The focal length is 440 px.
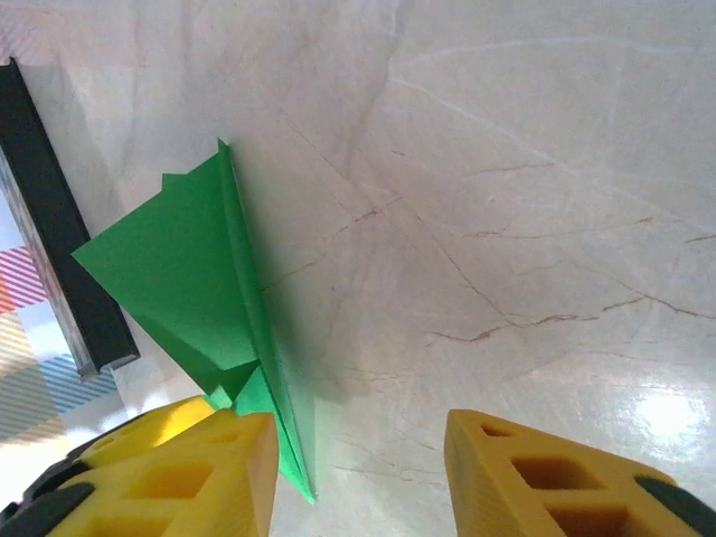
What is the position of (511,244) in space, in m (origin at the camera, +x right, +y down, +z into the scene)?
(0.043, -0.007, 0.117)

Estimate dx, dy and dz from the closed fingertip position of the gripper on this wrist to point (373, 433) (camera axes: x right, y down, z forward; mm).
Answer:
(7, 37, 100)

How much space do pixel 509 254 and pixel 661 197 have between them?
0.037 m

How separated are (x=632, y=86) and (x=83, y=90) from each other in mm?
378

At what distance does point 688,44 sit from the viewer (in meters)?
0.080

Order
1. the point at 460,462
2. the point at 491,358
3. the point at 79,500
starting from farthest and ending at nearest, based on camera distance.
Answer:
the point at 491,358
the point at 460,462
the point at 79,500

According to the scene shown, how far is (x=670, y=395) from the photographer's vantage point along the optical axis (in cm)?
10.0

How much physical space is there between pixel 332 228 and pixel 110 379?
0.698 m

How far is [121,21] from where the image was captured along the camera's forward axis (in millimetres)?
249

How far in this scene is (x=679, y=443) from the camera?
0.102m

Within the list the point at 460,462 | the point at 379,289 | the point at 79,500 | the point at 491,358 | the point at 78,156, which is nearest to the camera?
the point at 79,500

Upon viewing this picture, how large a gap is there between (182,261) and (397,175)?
0.115m

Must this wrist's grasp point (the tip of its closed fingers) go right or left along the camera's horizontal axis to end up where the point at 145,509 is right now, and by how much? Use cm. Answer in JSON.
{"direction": "left", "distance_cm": 2.9}

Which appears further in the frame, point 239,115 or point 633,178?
point 239,115

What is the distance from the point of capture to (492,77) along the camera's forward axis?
107 mm

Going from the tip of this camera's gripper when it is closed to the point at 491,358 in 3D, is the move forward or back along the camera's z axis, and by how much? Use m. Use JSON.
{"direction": "forward", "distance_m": 0.041}

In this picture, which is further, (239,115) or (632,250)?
(239,115)

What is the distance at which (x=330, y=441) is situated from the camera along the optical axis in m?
0.224

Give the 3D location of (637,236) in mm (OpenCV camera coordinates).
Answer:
(62, -7, 95)

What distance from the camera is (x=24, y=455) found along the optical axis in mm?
640

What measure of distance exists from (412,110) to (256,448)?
98 mm

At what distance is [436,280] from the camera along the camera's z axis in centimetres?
14.0

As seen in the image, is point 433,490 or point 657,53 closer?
point 657,53

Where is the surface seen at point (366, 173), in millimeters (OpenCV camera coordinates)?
(5, -32, 148)

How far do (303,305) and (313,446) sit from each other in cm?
8.8

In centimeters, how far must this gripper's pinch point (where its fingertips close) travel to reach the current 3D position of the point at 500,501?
3.8

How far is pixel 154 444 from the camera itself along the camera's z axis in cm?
21.6
